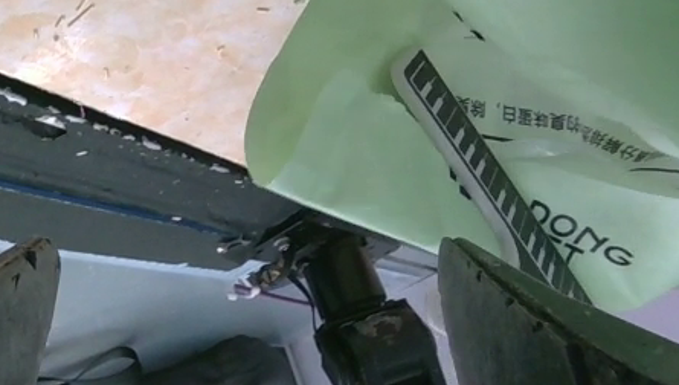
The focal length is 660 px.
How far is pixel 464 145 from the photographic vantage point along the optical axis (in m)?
0.184

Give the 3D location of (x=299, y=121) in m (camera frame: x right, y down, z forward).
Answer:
(-0.009, -0.016, 0.144)

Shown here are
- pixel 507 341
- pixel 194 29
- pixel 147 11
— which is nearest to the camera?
pixel 507 341

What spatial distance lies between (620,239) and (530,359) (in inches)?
4.13

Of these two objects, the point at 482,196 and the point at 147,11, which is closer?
the point at 482,196

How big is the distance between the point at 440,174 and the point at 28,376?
11.2 cm

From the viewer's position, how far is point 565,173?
18.9 centimetres

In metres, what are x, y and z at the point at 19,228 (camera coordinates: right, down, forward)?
(-0.190, 0.022, 0.370)

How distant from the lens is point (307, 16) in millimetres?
148

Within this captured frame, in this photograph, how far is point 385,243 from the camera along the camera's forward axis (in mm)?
668

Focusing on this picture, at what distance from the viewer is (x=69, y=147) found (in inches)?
12.89

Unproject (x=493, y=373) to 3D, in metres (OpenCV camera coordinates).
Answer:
(0.024, 0.029, 0.114)

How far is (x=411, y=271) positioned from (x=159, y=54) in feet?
1.918

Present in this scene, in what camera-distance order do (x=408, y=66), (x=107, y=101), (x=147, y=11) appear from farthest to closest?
(x=107, y=101), (x=147, y=11), (x=408, y=66)

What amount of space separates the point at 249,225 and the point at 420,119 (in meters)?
0.350

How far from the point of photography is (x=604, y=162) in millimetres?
184

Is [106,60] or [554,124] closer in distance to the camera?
[554,124]

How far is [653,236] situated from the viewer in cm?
18.9

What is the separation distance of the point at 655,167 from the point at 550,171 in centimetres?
2.5

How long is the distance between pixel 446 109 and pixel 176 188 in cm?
27.2

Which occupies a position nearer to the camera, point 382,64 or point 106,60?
point 382,64

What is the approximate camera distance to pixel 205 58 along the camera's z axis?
0.310 metres

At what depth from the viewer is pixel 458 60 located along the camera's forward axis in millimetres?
178
